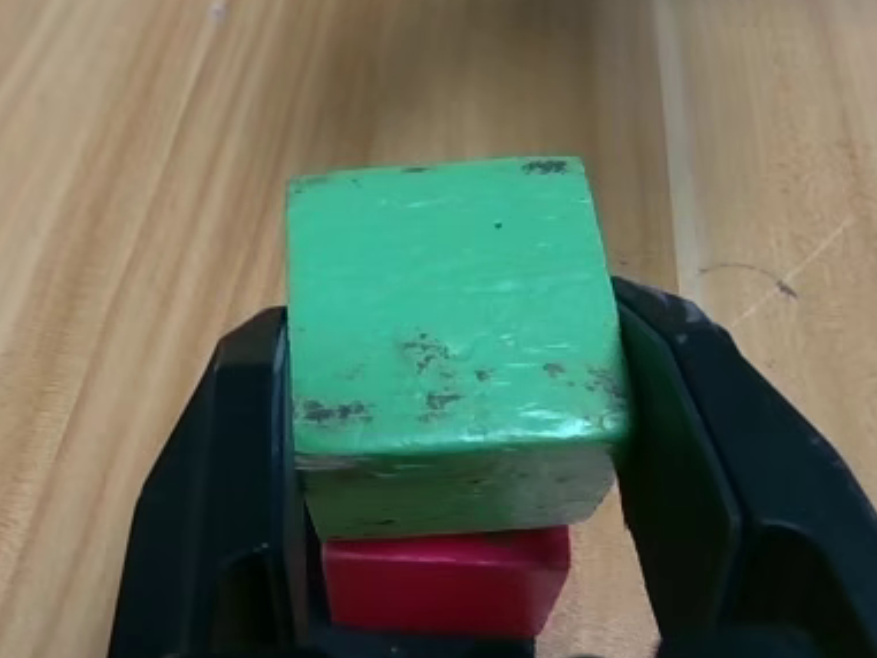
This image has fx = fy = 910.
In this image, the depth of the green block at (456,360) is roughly 111 mm.
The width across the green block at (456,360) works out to 40 mm.
